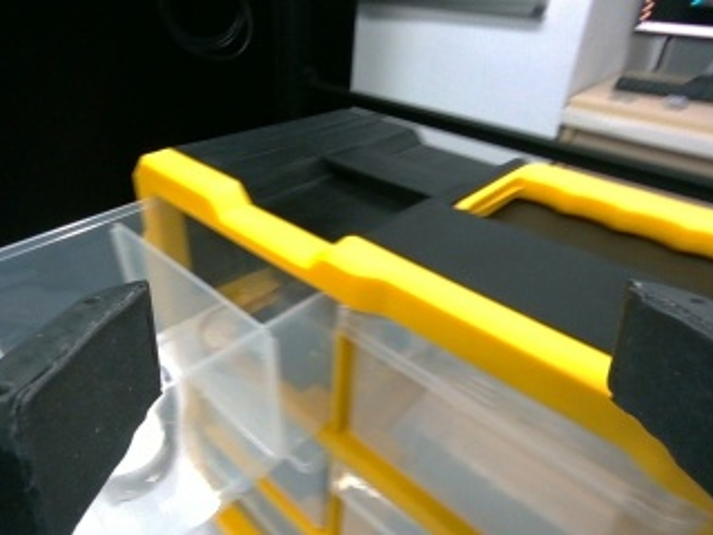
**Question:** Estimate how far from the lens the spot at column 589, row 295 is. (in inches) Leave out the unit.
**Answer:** 6.0

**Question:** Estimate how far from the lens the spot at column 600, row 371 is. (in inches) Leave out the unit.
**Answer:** 4.8

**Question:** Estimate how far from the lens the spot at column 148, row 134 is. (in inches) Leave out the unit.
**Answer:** 49.6

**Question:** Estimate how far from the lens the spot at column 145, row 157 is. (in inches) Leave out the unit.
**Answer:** 9.0

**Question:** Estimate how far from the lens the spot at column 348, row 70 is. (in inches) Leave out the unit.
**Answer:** 53.4

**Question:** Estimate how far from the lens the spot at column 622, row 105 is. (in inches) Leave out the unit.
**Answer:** 47.2

